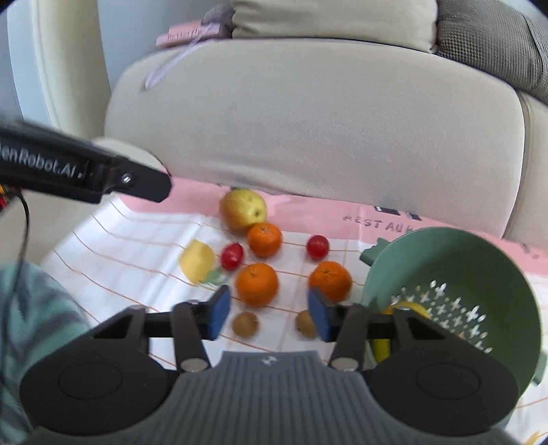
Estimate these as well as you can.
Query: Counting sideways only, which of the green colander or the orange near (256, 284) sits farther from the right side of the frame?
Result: the orange
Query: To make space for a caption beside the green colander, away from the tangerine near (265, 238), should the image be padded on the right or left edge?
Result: right
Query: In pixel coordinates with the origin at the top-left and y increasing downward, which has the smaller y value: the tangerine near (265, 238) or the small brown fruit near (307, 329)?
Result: the tangerine
